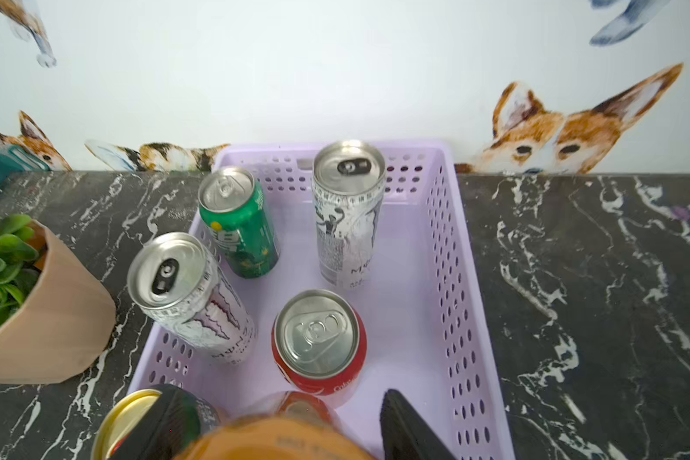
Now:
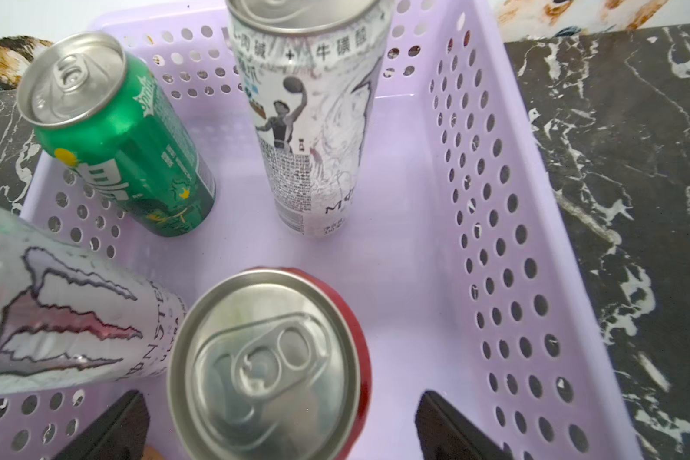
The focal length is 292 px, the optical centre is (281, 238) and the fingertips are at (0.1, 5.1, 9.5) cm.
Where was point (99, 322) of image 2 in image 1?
[229, 311]
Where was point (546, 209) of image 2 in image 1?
[471, 284]
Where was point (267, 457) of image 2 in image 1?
[316, 367]
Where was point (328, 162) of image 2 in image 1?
[353, 244]
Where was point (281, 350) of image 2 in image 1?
[326, 324]
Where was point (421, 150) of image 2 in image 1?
[420, 240]
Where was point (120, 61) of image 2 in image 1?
[250, 182]
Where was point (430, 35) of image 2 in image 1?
[424, 172]
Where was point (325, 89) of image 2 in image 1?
[352, 213]
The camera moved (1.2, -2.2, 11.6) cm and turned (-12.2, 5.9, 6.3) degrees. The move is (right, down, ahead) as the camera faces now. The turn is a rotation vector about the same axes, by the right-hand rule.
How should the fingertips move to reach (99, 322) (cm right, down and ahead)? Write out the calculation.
Same point in image 1: (229, 311)
Lens distortion: small
Without the rotation = (229, 311) rotated by (12.2, -5.9, -6.3) degrees = (204, 255)
Disparity in x = 204 - 99 = 105 px
Pixels from centre = 204 - 281 = -77 px
Depth = (focal length * move right - pixels from centre * move ahead) / disparity = (292 * 1.2 - (-77) * 11.6) / 105 = (350.4 - (-893.2)) / 105 = 1243.6 / 105 = 11.8 cm
Right of the camera ~ -7.4 cm
Down from the camera ~ 3.2 cm
Offset = (right, down, depth) - fingertips = (-7.4, 3.2, 11.8) - (0.1, 5.1, 9.5) = (-7.5, -1.9, 2.3) cm
Is that point where the fingertips would close? no
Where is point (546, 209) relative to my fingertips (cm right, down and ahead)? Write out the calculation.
Same point in image 1: (471, 284)
Lens distortion: small
Without the rotation = (471, 284) rotated by (12.2, -5.9, -6.3) degrees = (431, 202)
Disparity in x = 431 - 546 = -115 px
Pixels from centre = 431 - 281 = 150 px
Depth = (focal length * move right - pixels from centre * move ahead) / disparity = (292 * 1.2 - 150 * 11.6) / (-115) = (350.4 - 1740) / (-115) = -1389.6 / (-115) = 12.1 cm
Right of the camera ~ 11.1 cm
Down from the camera ~ -1.1 cm
Offset = (right, down, depth) - fingertips = (11.1, -1.1, 12.1) - (0.1, 5.1, 9.5) = (11.0, -6.2, 2.6) cm
Is that point where the fingertips would close? no
